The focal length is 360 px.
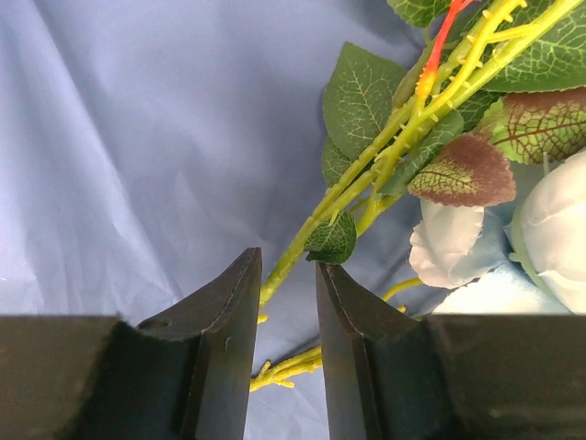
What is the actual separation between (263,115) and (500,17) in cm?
8.1

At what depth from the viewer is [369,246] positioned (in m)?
0.145

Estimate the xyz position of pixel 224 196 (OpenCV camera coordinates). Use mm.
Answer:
(-30, -10, 156)

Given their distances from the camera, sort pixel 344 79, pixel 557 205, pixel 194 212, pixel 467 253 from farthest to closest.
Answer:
pixel 194 212
pixel 344 79
pixel 467 253
pixel 557 205

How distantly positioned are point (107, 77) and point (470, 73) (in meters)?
0.137

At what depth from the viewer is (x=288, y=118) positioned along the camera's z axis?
135 millimetres

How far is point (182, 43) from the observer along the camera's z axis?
135 millimetres

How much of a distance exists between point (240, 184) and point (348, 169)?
5.3 centimetres

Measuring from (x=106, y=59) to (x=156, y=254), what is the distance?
9.0 cm

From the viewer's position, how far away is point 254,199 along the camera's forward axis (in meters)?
0.152

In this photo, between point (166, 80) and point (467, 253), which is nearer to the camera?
point (467, 253)

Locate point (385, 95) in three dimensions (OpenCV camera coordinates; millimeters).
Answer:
(29, -39, 112)

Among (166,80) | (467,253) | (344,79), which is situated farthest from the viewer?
(166,80)

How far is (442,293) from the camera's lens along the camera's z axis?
0.473 ft

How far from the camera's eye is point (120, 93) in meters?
0.150

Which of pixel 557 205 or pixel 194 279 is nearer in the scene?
pixel 557 205

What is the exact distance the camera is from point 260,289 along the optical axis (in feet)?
0.478

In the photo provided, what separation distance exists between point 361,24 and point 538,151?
6.8cm

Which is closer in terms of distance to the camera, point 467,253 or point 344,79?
point 467,253

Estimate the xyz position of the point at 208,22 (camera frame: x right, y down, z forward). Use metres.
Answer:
(-0.031, -0.071, 0.129)

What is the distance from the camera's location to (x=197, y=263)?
17.4 centimetres

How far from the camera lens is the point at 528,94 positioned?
0.089 meters

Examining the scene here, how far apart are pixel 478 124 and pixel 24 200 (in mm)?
208
